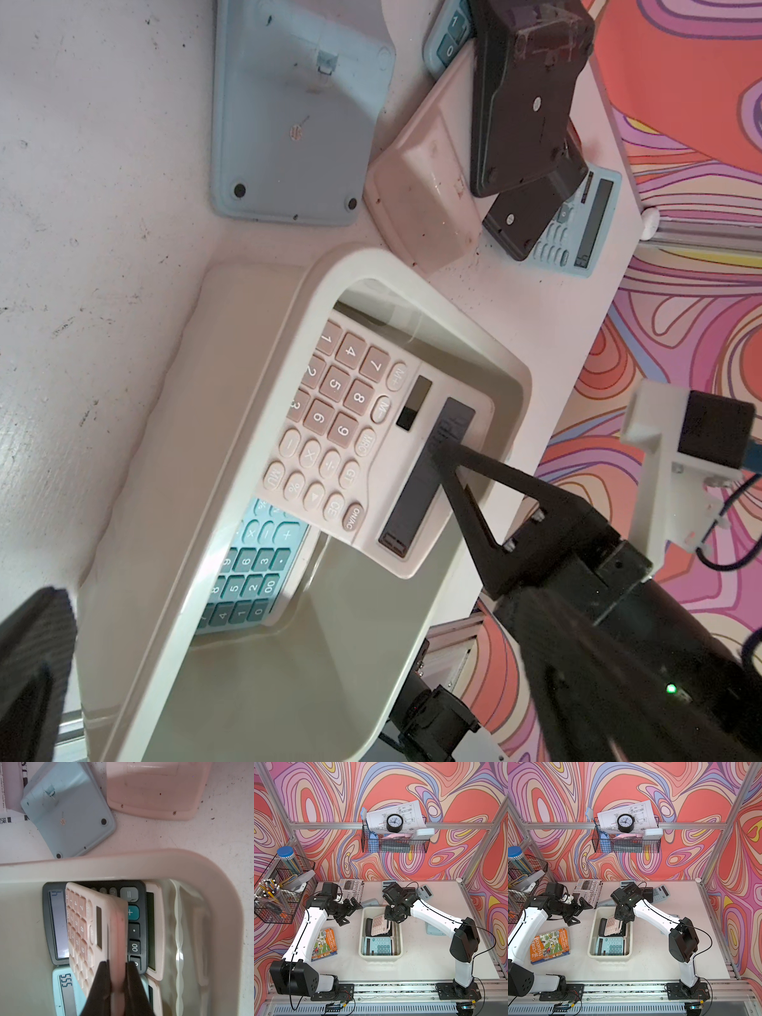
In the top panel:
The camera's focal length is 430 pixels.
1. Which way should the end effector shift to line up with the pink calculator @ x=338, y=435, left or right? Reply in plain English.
Relative to the gripper, the pink calculator @ x=338, y=435 is on the right.
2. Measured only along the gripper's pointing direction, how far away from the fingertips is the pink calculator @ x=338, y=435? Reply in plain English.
Projected onto the approach axis, the distance from the fingertips to the pink calculator @ x=338, y=435 comes to 15.3 centimetres.
